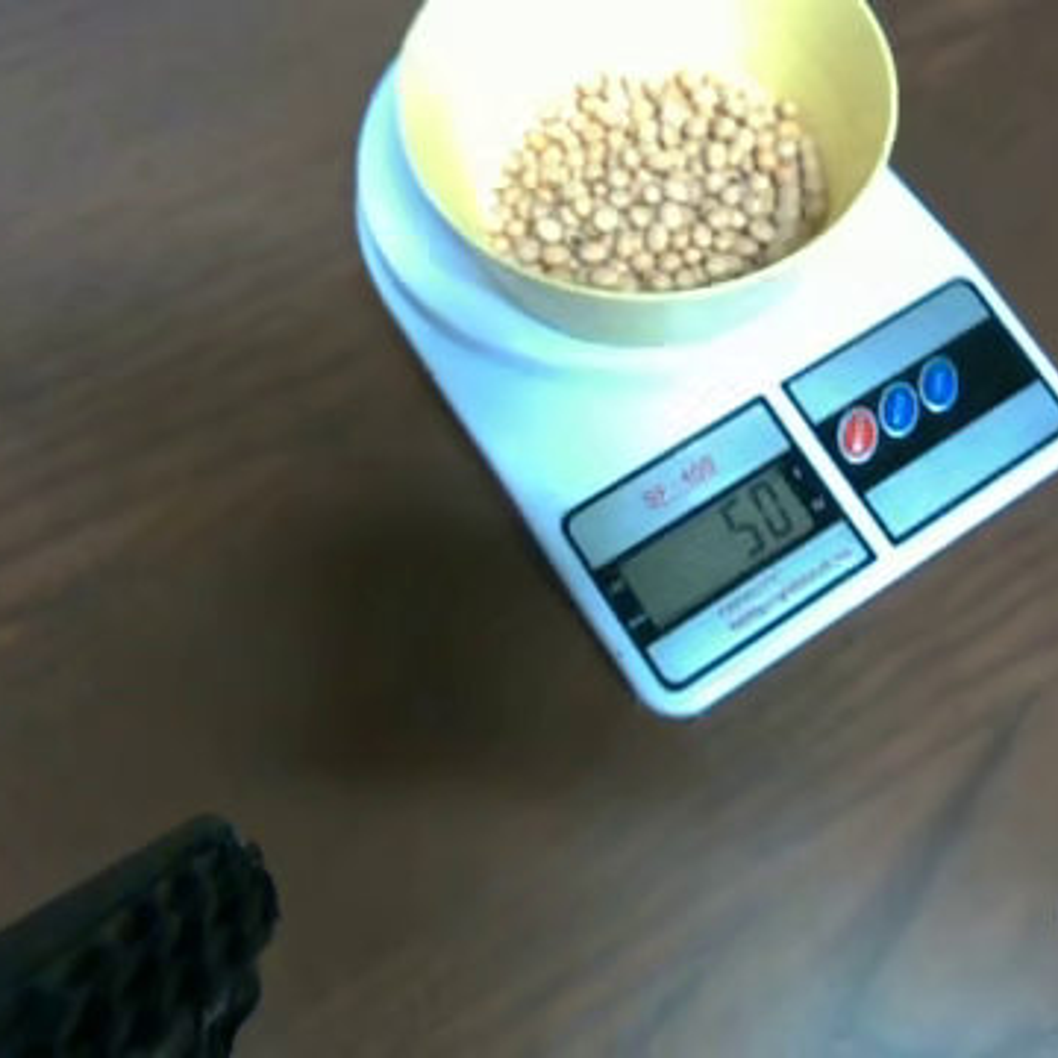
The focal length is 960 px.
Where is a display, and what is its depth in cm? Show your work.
Location: (718, 545)
Edges: (638, 596), (794, 497)
Size in pixels = √((794 − 638)² + (596 − 497)²) = 185 px
Real size ≈ 5.1 cm
Depth = focal length × real size ÷ size in pixels = 960 × 5.1 ÷ 185 = 26.5 cm
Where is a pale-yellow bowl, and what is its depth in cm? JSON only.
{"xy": [498, 54], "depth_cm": 25.7}
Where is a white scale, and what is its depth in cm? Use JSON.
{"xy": [739, 471], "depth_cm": 26.3}
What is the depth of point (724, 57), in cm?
27.5
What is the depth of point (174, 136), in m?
0.32
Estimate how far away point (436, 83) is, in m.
0.24
